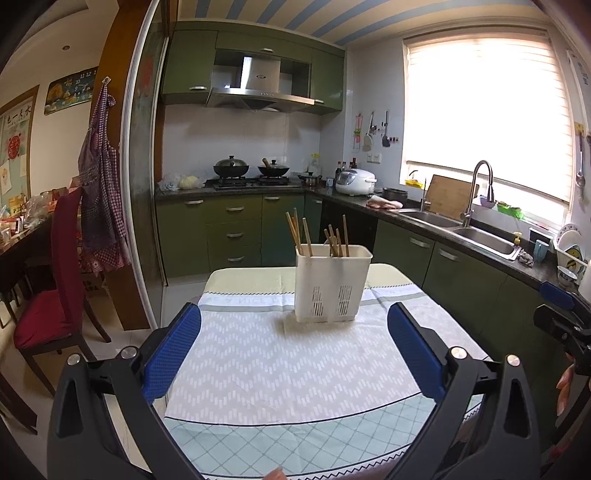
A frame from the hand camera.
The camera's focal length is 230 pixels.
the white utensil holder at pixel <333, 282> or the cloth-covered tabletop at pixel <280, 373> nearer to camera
cloth-covered tabletop

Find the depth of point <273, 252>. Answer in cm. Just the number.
210

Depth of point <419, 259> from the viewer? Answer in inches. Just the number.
40

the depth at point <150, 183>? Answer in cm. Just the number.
143

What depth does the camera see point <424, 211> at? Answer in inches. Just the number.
55

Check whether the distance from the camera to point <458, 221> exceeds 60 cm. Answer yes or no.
Yes.

